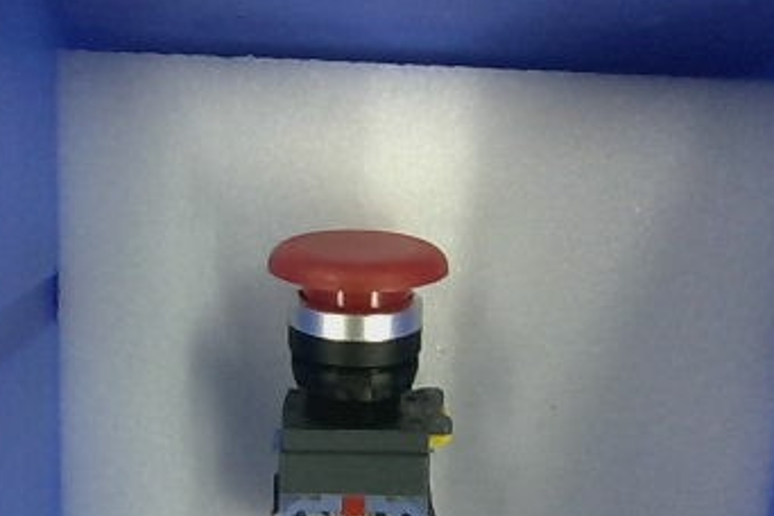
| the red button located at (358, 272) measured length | 4 centimeters |
